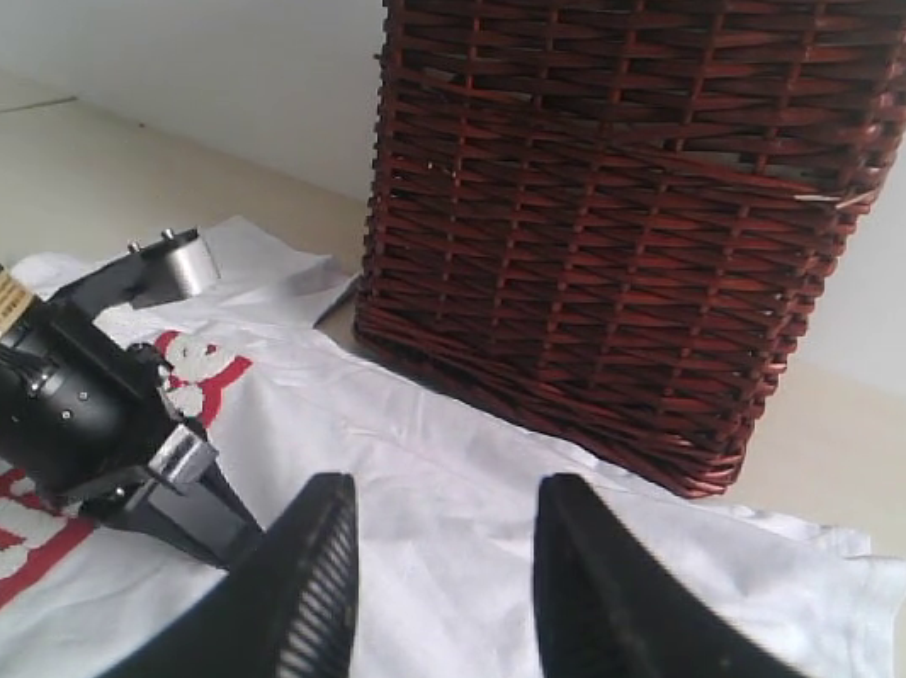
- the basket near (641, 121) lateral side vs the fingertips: Right
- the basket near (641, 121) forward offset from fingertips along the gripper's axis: 0.328m
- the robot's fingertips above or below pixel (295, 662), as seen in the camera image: Above
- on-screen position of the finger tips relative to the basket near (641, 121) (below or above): Below
